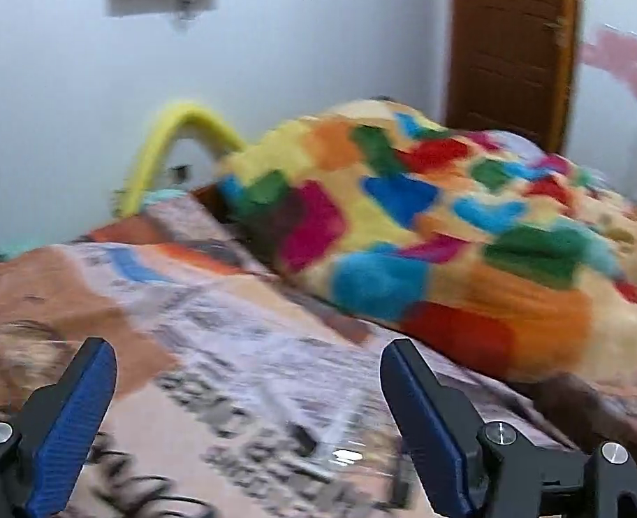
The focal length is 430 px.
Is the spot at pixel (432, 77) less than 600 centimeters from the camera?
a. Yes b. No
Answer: a
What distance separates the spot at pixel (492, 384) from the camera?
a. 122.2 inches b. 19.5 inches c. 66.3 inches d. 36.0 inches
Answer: b
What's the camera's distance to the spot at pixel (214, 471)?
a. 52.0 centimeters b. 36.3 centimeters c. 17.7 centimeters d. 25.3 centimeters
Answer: b
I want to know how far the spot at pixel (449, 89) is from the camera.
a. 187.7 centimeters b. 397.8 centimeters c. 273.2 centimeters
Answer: c
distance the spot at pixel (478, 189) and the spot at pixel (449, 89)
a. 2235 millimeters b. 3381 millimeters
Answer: a
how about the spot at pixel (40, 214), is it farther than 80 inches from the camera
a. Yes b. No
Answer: b
